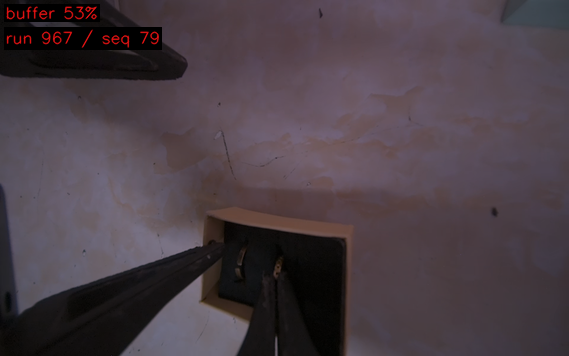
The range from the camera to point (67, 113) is 18 centimeters.
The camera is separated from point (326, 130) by 13 centimeters.
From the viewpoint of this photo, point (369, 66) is 12 centimeters away.
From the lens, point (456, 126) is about 11 centimeters away.
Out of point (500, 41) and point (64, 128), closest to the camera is point (500, 41).
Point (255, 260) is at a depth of 11 centimeters.
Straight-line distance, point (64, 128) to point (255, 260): 21 centimeters.
